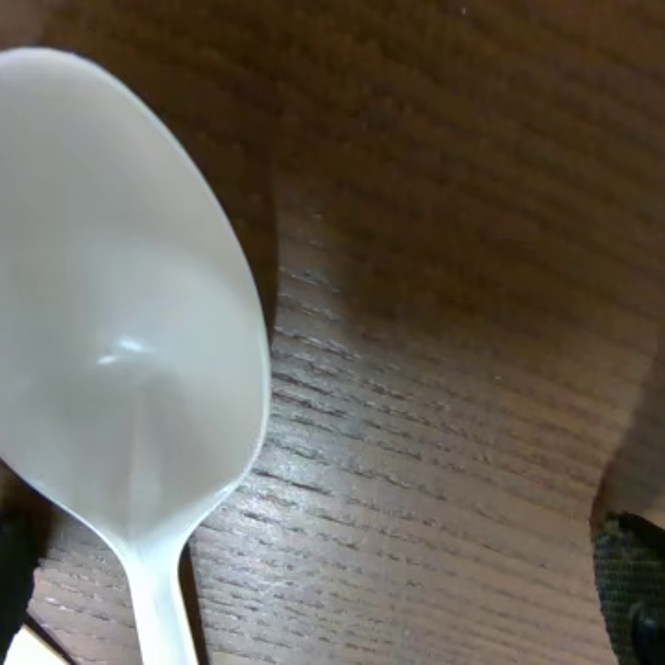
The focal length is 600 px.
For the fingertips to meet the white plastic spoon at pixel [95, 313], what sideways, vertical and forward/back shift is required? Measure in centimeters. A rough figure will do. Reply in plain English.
The move is 3 centimeters to the left, 4 centimeters up and 0 centimeters back.
